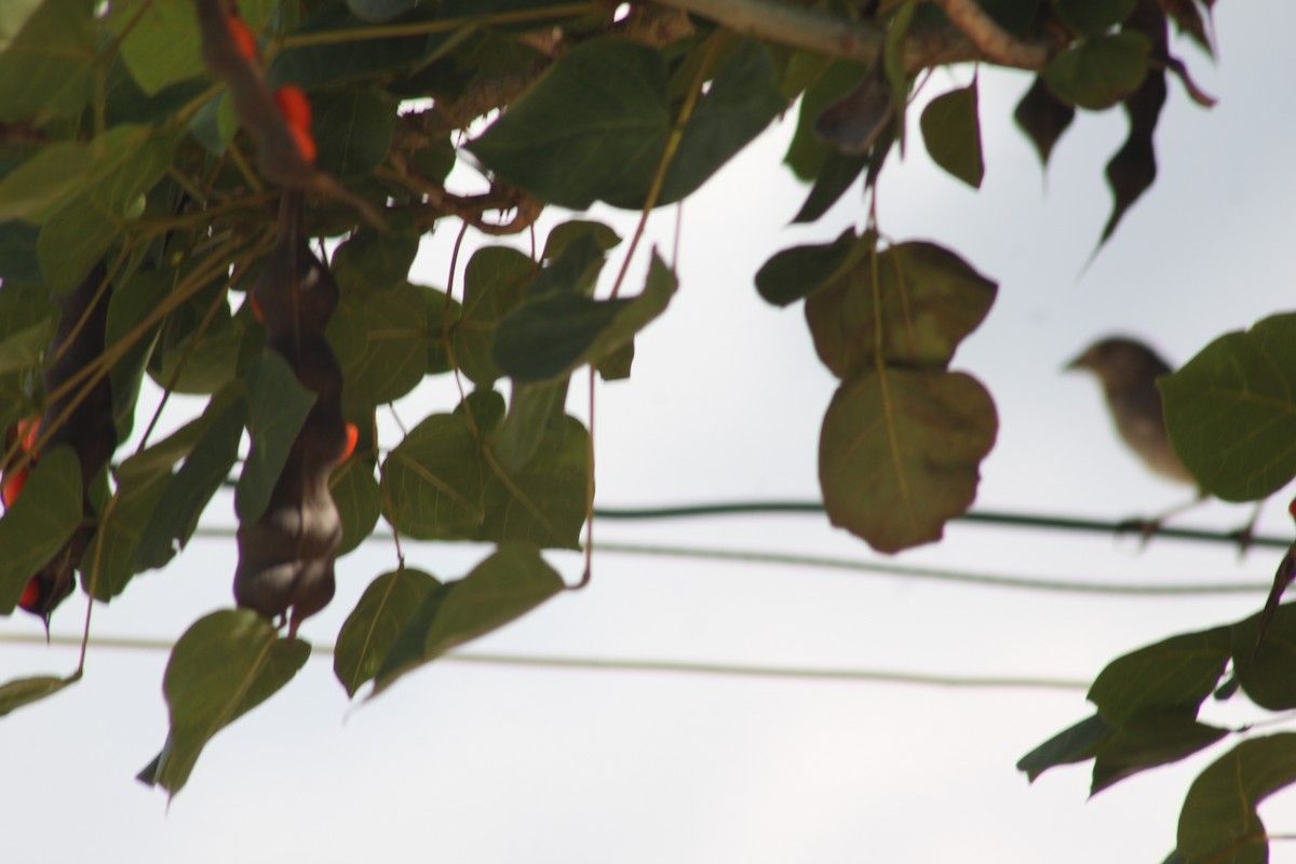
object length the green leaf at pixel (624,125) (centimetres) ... 14.1
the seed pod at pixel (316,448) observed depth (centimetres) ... 93.8
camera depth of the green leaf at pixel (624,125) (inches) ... 36.5
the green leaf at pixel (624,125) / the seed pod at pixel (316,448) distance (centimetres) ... 20.3
